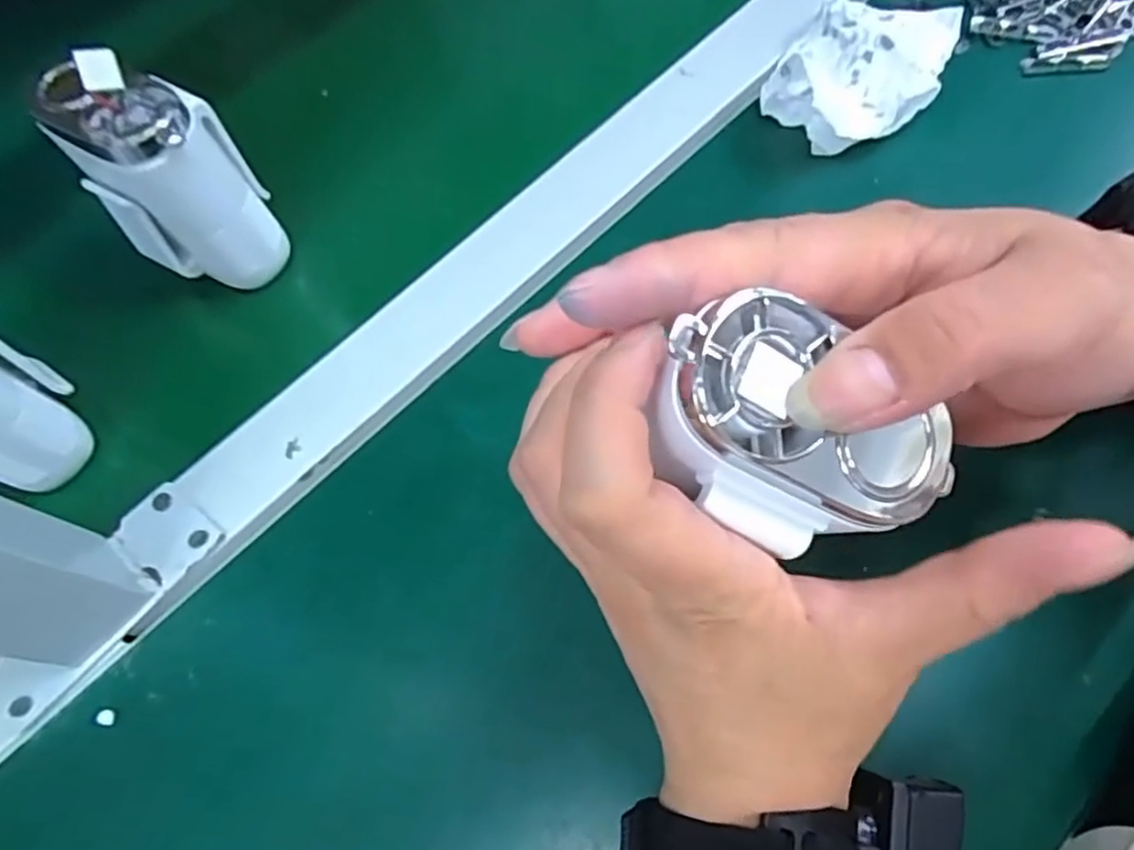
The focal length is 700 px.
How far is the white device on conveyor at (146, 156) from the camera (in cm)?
29.2
